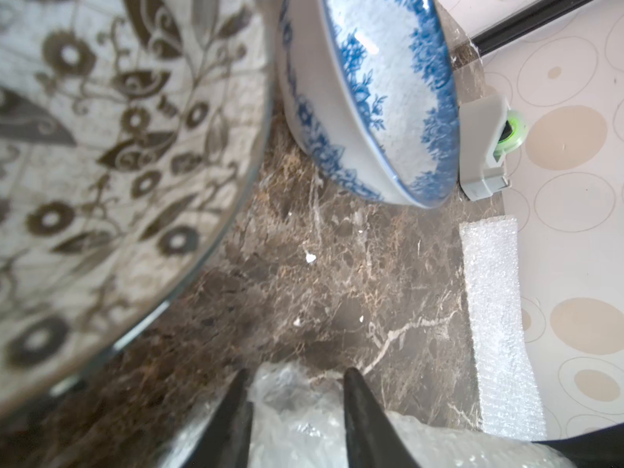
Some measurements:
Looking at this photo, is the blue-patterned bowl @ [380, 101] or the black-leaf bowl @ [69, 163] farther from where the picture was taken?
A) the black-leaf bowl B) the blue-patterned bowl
B
